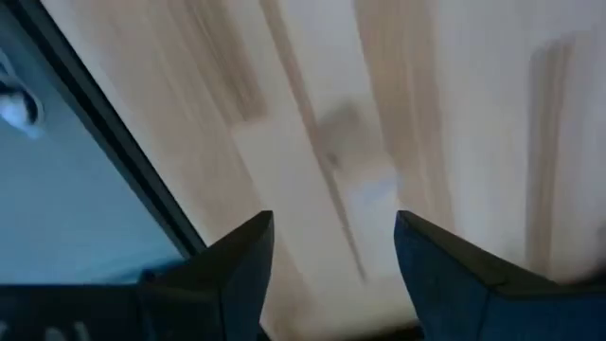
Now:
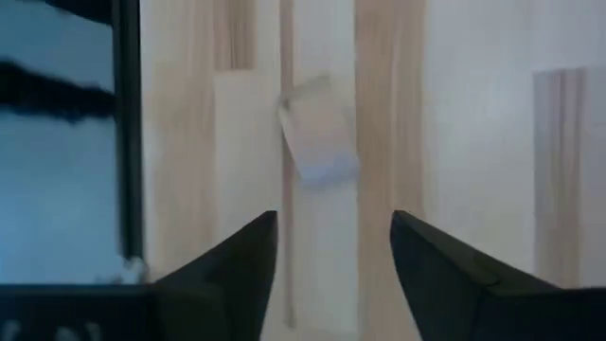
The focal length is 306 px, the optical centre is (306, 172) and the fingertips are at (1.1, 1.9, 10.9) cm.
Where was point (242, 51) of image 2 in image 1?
[250, 102]
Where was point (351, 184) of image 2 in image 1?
[393, 192]
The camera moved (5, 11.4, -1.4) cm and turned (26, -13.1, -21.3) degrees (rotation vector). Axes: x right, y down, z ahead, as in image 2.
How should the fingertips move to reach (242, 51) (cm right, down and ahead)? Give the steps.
In image 1: (250, 102)
Lens distortion: small
Without the rotation = (250, 102) rotated by (-26, 13.1, 21.3) degrees = (323, 238)
Parallax in y = 238 − 51 = 187 px
Pixels from centre = 238 − 172 = 66 px
Depth = (focal length × move down − pixels from centre × move ahead) / parallax = (306 × 11.4 − 66 × (-1.4)) / 187 = (3488.4 − (-92.4)) / 187 = 3580.8 / 187 = 19.1 cm
Right of the camera = (x − centre x) × depth / focal length = (242 − 306) × 19.1 / 306 = -4.0 cm
Down from the camera = (y − centre y) × depth / focal length = (51 − 172) × 19.1 / 306 = -7.6 cm
From the fingertips = (right, down, depth) − fingertips = (-4.0, -7.6, 19.1) − (1.1, 1.9, 10.9) = (-5.1, -9.5, 8.2) cm
Between the fingers? no
